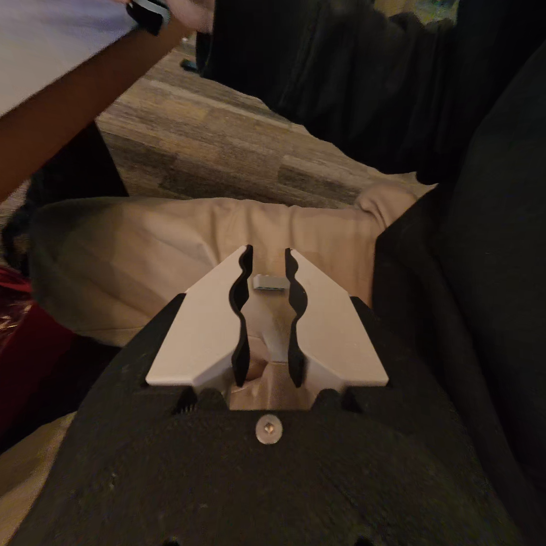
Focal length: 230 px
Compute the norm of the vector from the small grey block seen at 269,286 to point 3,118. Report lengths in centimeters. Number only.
18.6

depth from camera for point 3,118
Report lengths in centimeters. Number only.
12.1

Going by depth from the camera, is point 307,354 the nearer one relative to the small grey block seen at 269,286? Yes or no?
Yes.

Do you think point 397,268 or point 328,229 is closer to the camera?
point 397,268

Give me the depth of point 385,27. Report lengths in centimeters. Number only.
18.7

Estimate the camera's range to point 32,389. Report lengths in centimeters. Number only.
54.6

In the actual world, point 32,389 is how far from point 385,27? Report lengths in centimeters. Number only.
89.5

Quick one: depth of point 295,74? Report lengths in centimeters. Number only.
19.6

